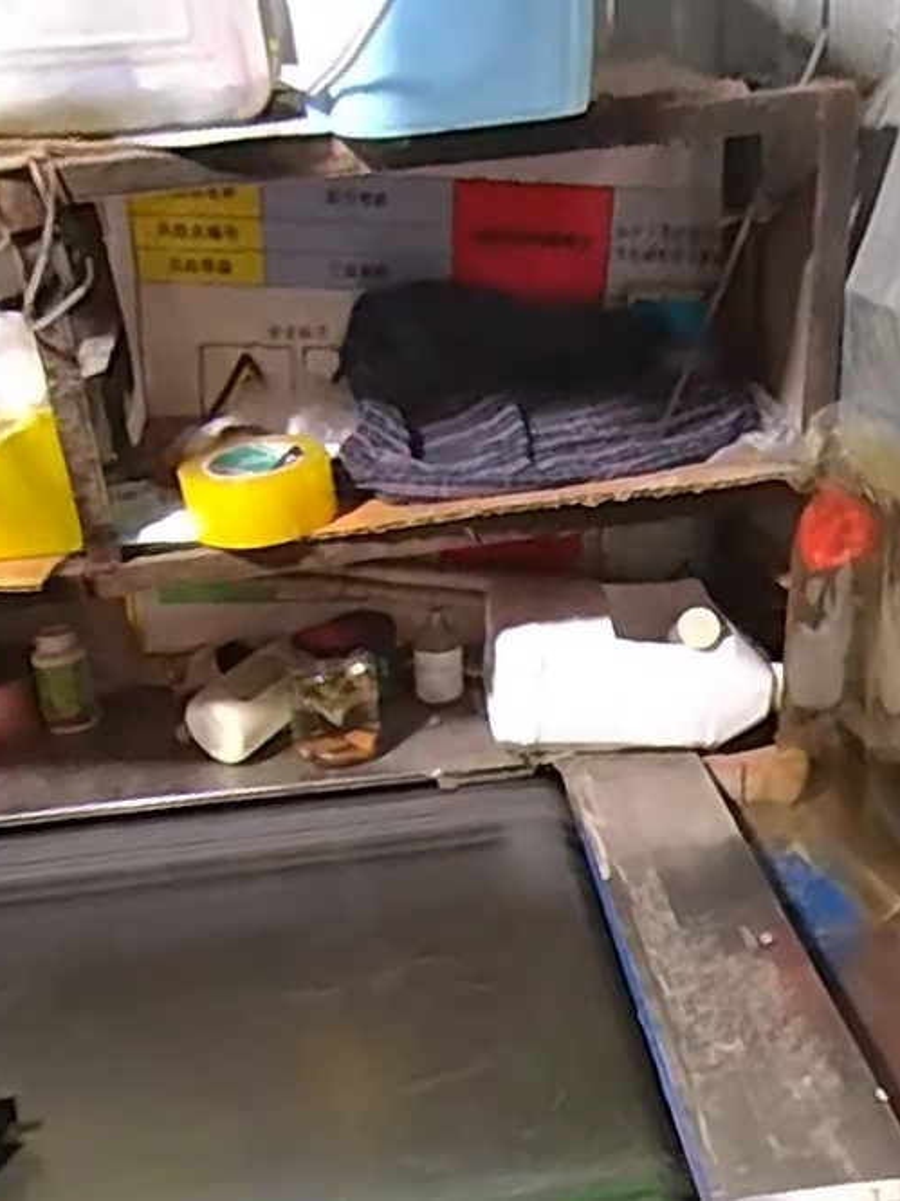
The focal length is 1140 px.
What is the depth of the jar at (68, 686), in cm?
114.7
